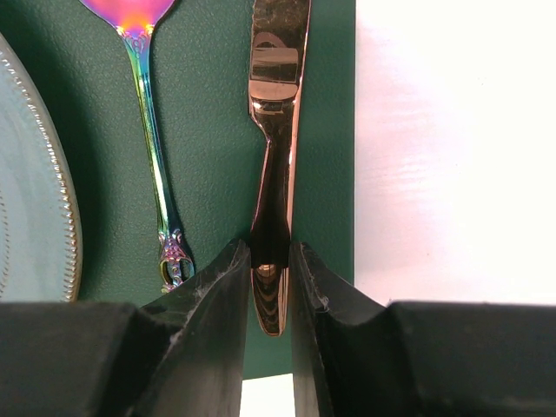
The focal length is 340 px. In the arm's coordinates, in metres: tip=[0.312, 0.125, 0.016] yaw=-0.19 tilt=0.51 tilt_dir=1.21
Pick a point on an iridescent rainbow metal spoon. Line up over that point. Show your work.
Iridescent rainbow metal spoon: pixel (134, 17)
Where the gripper would land: (269, 247)
Error right in the image ≈ -0.044 m
Error up in the image ≈ 0.088 m
Image right, in the arm's axes = (cos(yaw), sin(yaw)) = (cos(-0.19), sin(-0.19)) = (0.982, -0.189)
Image up, in the arm's axes = (-sin(yaw), cos(yaw)) = (0.189, 0.982)
Move = error right × image right + error up × image up = -0.044 × (0.982, -0.189) + 0.088 × (0.189, 0.982) = (-0.027, 0.095) m
Goal = tip + move = (0.312, 0.125) + (-0.027, 0.095) = (0.285, 0.220) m
Distance to move = √((-0.027)² + 0.095²) = 0.099 m
Lined up before the move (within 0.02 m)? 0.099 ≥ 0.02, so no
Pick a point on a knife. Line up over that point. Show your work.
Knife: pixel (281, 21)
Where the gripper would land: (269, 247)
Error right in the image ≈ 0.004 m
Error up in the image ≈ 0.088 m
Image right, in the arm's axes = (cos(yaw), sin(yaw)) = (cos(-0.19), sin(-0.19)) = (0.982, -0.189)
Image up, in the arm's axes = (-sin(yaw), cos(yaw)) = (0.189, 0.982)
Move = error right × image right + error up × image up = 0.004 × (0.982, -0.189) + 0.088 × (0.189, 0.982) = (0.021, 0.086) m
Goal = tip + move = (0.312, 0.125) + (0.021, 0.086) = (0.333, 0.211) m
Distance to move = √(0.021² + 0.086²) = 0.089 m
Lined up before the move (within 0.02 m)? 0.089 ≥ 0.02, so no
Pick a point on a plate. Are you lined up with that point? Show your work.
Plate: pixel (39, 213)
Where the gripper would land: (269, 247)
Error right in the image ≈ -0.082 m
Error up in the image ≈ 0.025 m
Image right, in the arm's axes = (cos(yaw), sin(yaw)) = (cos(-0.19), sin(-0.19)) = (0.982, -0.189)
Image up, in the arm's axes = (-sin(yaw), cos(yaw)) = (0.189, 0.982)
Move = error right × image right + error up × image up = -0.082 × (0.982, -0.189) + 0.025 × (0.189, 0.982) = (-0.076, 0.040) m
Goal = tip + move = (0.312, 0.125) + (-0.076, 0.040) = (0.236, 0.165) m
Distance to move = √((-0.076)² + 0.040²) = 0.086 m
Lined up (within 0.02 m)? 0.086 ≥ 0.02, so no
